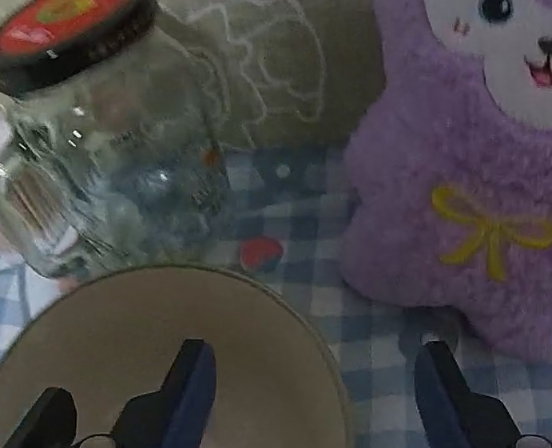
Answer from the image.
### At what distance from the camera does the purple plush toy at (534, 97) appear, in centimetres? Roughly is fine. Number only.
13

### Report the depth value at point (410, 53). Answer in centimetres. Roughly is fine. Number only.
15

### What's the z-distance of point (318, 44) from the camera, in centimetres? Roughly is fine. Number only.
23

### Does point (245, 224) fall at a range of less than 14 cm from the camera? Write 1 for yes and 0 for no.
0

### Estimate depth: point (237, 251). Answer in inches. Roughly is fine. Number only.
10

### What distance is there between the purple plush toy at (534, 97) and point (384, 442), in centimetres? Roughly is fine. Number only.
14

